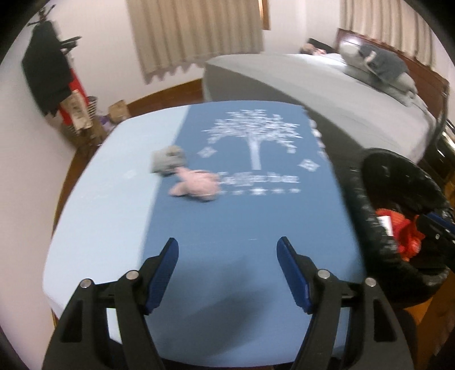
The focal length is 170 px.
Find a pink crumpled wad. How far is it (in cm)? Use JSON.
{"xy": [196, 186], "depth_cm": 24.0}
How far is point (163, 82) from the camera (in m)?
1.690
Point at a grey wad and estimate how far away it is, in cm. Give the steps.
Position in the image: (168, 158)
Edges: (162, 148), (171, 174)
Apparent size = √((171 − 162)² + (174 − 148)²) = 28 px
Physical size ≈ 4.8 cm
Distance = focal length × physical size / apparent size = 170 × 4.8 / 28 = 29.1 cm
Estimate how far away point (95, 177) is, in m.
0.330
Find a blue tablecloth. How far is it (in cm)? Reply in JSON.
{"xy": [241, 221], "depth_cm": 23.3}
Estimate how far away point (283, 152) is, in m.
0.310
